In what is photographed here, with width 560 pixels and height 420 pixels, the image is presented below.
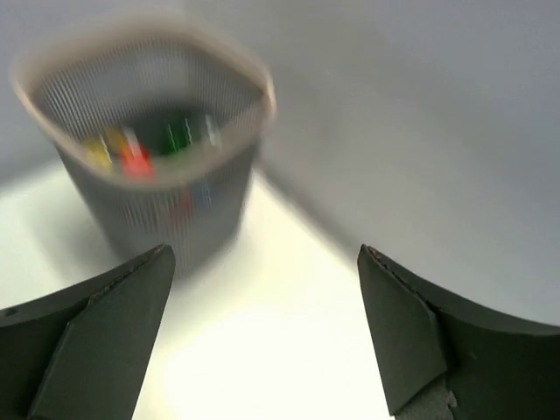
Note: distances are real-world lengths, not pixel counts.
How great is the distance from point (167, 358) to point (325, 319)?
0.257 m

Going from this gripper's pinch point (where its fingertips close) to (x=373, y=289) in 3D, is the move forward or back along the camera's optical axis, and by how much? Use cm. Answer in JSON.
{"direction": "back", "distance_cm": 2.1}

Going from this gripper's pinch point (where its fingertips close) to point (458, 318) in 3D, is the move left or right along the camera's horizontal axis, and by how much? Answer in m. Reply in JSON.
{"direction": "right", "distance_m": 0.045}

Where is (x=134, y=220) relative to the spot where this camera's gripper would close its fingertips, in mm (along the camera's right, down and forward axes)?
(-170, -10, 263)

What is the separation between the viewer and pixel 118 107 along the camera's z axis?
1.667 ft

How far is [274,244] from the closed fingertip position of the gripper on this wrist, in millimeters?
503

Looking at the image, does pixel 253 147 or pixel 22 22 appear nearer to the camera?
pixel 253 147

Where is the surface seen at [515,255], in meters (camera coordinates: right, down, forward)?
(0.306, 0.052, 0.440)

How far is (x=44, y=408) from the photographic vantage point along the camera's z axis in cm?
7.2

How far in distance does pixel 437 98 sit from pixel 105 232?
49.7 centimetres

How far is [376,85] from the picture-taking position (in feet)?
1.546

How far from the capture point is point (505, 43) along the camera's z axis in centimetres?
34.0

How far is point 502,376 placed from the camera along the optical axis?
56 mm

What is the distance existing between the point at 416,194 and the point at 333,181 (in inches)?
6.50

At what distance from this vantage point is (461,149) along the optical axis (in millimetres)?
427

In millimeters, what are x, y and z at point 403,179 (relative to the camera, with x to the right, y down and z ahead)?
(186, -53, 515)

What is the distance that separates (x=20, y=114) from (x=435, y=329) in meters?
0.763

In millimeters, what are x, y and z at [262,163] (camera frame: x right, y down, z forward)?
(-38, -115, 759)

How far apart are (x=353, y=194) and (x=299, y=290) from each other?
0.195 metres

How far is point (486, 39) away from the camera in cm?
35.1

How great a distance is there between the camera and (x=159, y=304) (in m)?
0.133

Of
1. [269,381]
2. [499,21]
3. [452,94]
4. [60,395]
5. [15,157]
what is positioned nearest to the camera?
[60,395]

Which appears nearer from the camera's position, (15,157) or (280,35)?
(280,35)

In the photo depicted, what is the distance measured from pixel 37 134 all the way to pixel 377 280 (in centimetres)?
75.5

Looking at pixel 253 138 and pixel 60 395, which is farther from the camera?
pixel 253 138

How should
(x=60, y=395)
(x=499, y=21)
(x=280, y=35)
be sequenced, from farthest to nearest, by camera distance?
(x=280, y=35) → (x=499, y=21) → (x=60, y=395)

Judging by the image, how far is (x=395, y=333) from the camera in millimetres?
104
